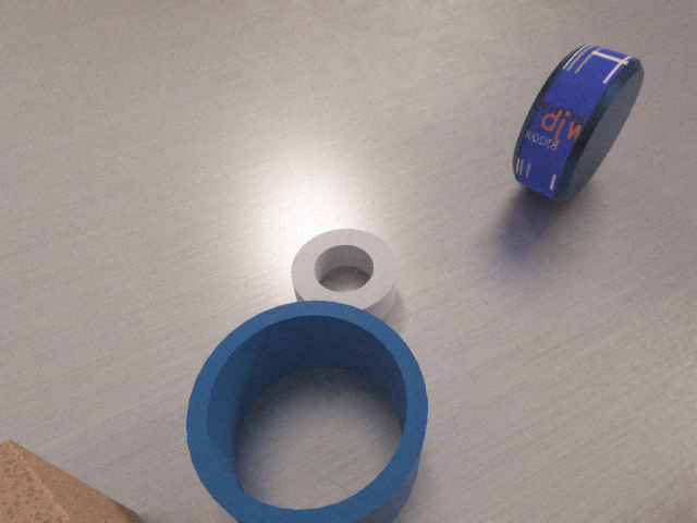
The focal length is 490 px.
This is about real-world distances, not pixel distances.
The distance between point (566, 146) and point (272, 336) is 178 mm.
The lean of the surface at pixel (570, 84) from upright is 60 deg.
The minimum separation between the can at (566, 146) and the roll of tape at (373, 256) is 89 mm.
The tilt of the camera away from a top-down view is 39 deg.
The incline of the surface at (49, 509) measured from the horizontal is 1 deg.
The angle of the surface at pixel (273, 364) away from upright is 0 deg.
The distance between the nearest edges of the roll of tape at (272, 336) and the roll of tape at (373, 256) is 13 mm.
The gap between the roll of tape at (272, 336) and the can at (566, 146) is 136 mm.
